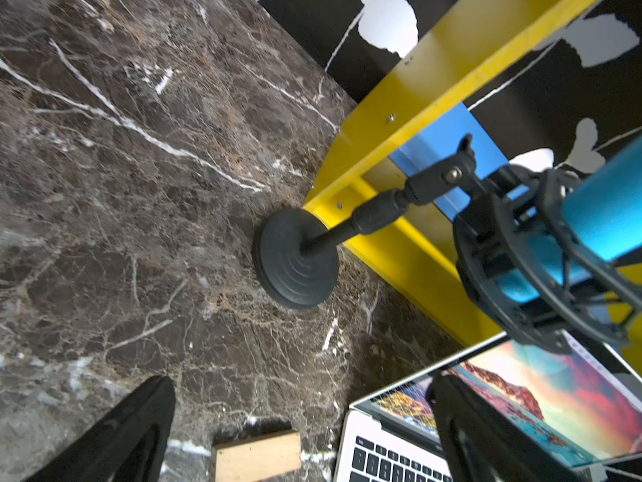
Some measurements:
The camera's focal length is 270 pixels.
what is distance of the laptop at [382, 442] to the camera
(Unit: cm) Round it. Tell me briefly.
The depth is 30 cm.
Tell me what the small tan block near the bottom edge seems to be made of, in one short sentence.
It seems to be made of wood.
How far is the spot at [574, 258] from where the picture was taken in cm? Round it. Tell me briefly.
That's 12 cm.
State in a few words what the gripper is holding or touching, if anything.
Nothing
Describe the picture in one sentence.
A gripper's dark fingers reach over a brown marbled surface with a black microphone-style stand holding a blue cylinder, a yellow frame, an open laptop and a small tan block.
